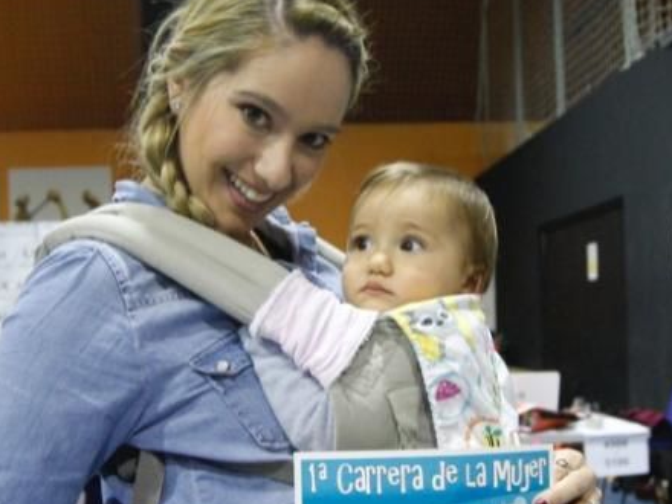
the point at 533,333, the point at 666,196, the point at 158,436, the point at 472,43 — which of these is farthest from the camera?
the point at 472,43

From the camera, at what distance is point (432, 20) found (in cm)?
1233

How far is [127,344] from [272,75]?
0.87 ft

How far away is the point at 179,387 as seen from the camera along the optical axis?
0.78 metres

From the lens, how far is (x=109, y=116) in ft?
39.8

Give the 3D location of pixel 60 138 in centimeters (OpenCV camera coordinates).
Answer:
(-324, -132, 1154)

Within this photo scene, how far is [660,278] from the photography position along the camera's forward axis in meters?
6.75

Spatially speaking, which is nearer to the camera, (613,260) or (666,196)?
(666,196)

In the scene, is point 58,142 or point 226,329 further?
point 58,142

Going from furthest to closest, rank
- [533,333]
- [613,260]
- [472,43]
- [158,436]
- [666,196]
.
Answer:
[472,43]
[533,333]
[613,260]
[666,196]
[158,436]

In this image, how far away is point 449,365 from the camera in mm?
900

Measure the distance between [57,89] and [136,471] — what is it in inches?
476

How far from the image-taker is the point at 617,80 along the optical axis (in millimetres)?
7501

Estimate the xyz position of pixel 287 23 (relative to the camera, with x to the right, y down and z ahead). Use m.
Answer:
(-0.04, -0.20, 0.86)

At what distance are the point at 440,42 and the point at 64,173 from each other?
4881 mm

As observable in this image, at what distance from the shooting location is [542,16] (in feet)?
33.4

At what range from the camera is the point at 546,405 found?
19.0 ft

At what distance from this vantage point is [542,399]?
5.79 metres

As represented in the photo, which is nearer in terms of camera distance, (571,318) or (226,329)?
(226,329)

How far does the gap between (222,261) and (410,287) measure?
0.51 meters

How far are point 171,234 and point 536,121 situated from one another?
1024cm

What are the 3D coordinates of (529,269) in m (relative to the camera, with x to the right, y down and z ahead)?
(2.09, 0.20, 10.27)

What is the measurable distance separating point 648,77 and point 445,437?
6.59 meters
